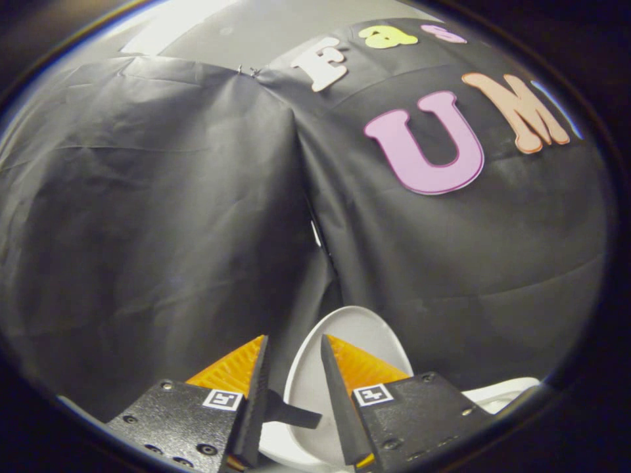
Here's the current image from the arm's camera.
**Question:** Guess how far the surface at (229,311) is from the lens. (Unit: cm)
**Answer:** 32.0

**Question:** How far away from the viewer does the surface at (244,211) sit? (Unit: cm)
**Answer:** 43.1

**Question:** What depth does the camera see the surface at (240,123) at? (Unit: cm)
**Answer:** 57.1

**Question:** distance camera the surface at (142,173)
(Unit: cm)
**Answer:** 32.4

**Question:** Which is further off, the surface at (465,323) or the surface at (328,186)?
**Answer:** surface at (328,186)

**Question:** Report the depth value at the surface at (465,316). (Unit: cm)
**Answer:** 38.3

